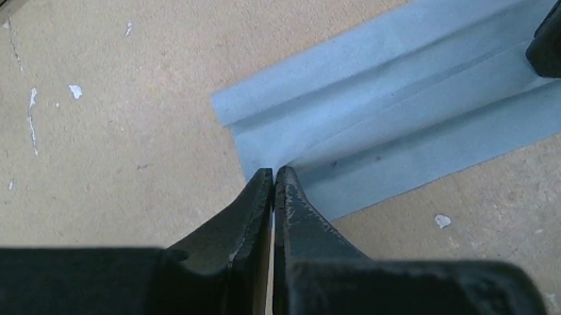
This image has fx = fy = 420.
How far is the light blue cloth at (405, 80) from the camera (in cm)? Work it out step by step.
Physical size ≈ 6.6 cm
Opposite edges: (377, 18), (448, 174)
Apparent size = √((448 - 377)² + (174 - 18)²) = 171 px
Distance = focal length × physical size / apparent size = 420 × 6.6 / 171 = 16.2 cm
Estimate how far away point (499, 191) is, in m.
0.15
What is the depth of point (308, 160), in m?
0.16
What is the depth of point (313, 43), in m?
0.17
